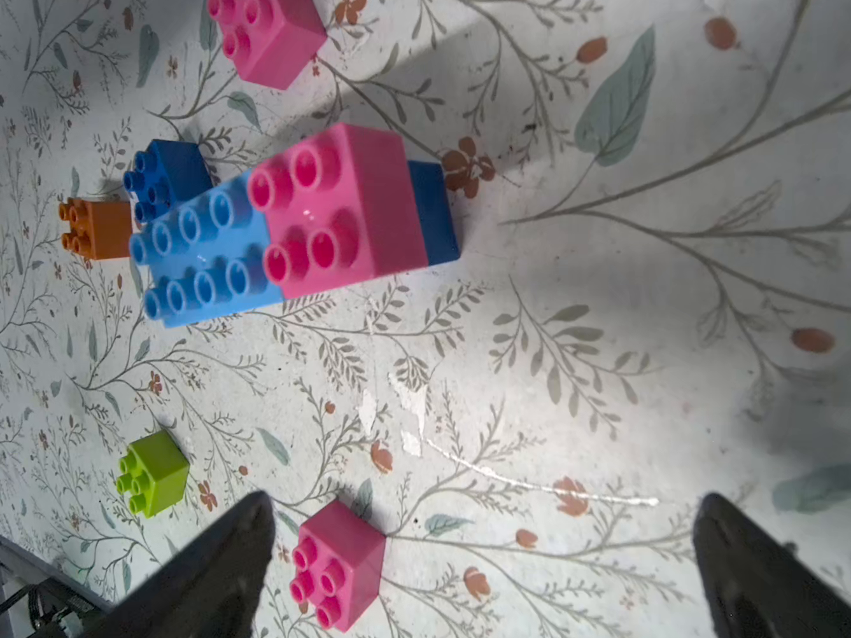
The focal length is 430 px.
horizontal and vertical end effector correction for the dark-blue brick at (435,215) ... Left 1.9 centimetres, then up 4.1 centimetres.
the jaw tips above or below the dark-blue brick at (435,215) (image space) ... Below.
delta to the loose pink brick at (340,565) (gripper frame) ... Left 6.0 centimetres, then down 8.6 centimetres, then forward 4.0 centimetres.
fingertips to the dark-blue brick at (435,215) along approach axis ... 7.0 centimetres.
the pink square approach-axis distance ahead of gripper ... 2.6 centimetres.
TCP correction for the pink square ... Left 3.3 centimetres, then up 5.8 centimetres.
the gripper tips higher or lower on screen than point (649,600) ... Higher.
